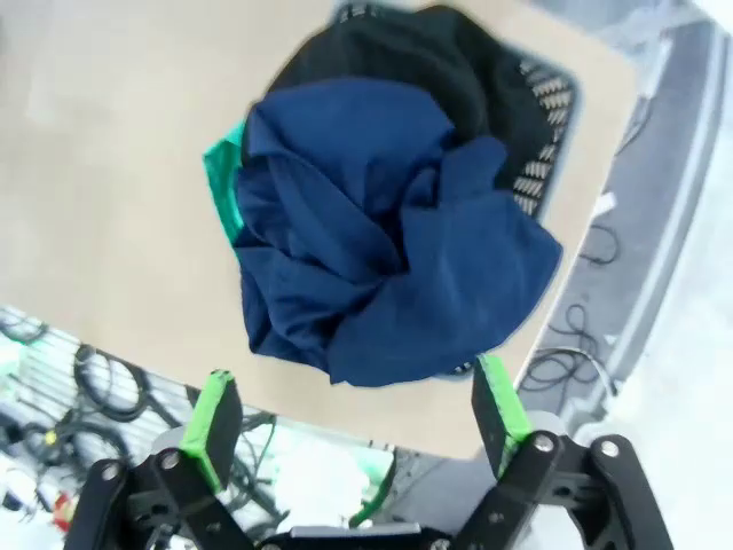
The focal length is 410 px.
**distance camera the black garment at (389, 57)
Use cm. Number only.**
23.3

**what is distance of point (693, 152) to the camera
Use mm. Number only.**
1238

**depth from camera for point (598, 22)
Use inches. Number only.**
42.0

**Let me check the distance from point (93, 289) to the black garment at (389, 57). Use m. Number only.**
0.499

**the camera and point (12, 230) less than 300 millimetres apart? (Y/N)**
N

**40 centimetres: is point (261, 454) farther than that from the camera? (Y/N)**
Y

